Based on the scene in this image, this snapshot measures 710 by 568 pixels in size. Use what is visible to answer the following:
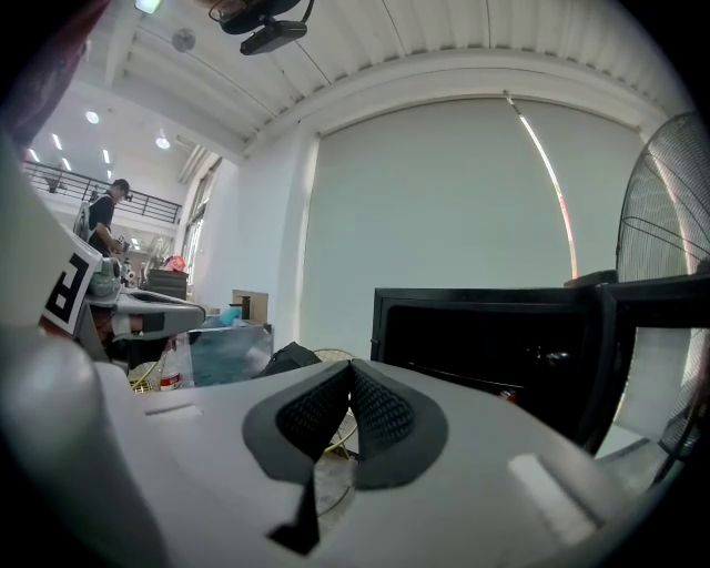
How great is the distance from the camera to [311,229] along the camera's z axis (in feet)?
4.182

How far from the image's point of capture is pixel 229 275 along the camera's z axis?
56.49 inches

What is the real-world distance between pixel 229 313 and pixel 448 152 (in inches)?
74.07

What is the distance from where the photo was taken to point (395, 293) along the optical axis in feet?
1.057

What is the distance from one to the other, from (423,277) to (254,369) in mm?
1163

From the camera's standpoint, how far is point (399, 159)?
98.2cm

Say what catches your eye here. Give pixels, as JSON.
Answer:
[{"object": "red-labelled bottle", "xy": [170, 371]}]

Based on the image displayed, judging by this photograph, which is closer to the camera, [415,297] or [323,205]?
[415,297]

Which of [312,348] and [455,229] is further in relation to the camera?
[312,348]

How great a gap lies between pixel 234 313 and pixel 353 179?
52.43 inches

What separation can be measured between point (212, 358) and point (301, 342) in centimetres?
64.0

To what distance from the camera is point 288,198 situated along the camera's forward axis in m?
1.145

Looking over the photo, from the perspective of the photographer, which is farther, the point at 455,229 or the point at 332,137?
the point at 332,137

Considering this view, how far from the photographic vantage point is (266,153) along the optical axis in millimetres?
1401

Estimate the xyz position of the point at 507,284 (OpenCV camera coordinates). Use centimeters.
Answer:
(78.0, 2.3, 65.8)

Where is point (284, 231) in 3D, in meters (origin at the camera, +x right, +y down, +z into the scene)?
(-0.482, -0.349, 1.129)

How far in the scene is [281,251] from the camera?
1.108 meters

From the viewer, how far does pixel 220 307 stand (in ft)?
4.907
